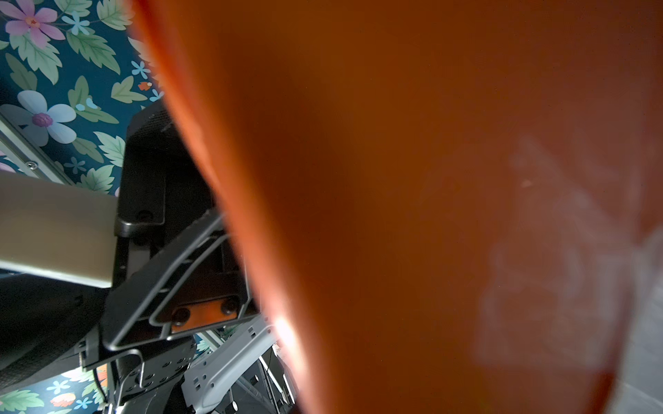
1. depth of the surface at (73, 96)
Roughly 17.1 in.
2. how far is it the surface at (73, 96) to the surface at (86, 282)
Roughly 21.2 in.
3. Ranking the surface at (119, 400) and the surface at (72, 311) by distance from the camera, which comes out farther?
The surface at (119, 400).
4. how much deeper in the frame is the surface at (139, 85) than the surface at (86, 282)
Roughly 14.1 in.
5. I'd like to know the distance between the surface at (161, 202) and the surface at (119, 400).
Roughly 7.4 in.
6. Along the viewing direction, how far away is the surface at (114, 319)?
Roughly 3.5 in.
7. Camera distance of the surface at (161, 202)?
Roughly 5.5 in.
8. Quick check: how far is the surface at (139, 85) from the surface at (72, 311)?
Roughly 20.0 in.
